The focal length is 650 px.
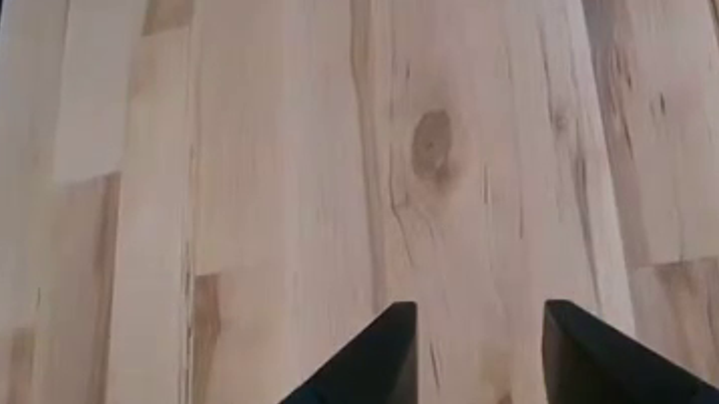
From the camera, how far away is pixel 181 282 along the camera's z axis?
0.285 meters

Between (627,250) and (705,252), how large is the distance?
0.025 metres

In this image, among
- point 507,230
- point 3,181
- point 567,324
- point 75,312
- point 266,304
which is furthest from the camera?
point 3,181

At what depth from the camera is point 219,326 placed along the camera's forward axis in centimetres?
27.1

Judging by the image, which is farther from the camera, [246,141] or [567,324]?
[246,141]

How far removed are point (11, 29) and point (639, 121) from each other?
0.333 meters

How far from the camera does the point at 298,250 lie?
0.266m

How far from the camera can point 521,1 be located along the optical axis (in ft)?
0.839

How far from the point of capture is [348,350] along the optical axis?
85 mm

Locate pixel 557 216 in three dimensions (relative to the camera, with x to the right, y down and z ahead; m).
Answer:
(0.071, 0.005, 0.227)

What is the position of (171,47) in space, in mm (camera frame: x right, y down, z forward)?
(-89, -74, 324)

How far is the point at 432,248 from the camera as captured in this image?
0.796 feet

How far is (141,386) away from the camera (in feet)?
0.912

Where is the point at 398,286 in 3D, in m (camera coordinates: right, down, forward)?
(0.015, 0.032, 0.244)

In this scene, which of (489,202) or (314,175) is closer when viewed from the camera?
(489,202)

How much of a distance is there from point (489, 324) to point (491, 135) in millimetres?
71

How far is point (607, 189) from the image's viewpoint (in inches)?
8.76

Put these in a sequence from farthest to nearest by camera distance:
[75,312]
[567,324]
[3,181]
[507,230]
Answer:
[3,181]
[75,312]
[507,230]
[567,324]

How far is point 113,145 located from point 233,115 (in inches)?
2.63

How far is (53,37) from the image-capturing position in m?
0.361

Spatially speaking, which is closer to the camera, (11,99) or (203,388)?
(203,388)

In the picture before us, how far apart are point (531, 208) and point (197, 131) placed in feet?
0.513

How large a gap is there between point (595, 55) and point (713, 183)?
6.4 centimetres
